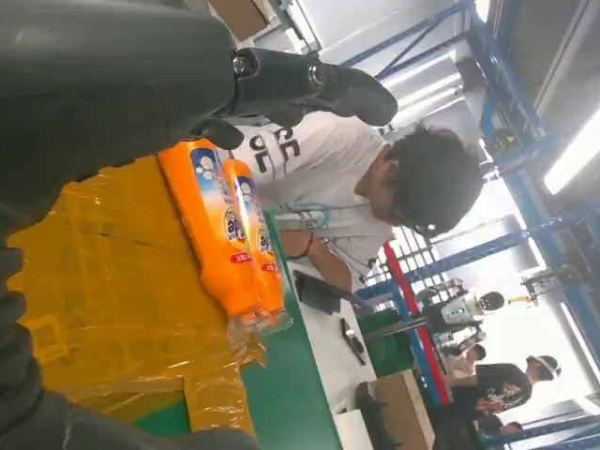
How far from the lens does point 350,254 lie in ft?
3.653

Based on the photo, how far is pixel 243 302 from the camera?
528mm

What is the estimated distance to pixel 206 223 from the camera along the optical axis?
52.3 cm

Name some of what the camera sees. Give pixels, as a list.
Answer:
- person (344, 178)
- yellow sheet (109, 301)

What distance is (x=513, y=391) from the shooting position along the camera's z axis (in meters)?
2.252

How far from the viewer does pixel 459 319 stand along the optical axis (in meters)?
2.750

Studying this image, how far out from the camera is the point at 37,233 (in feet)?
1.141
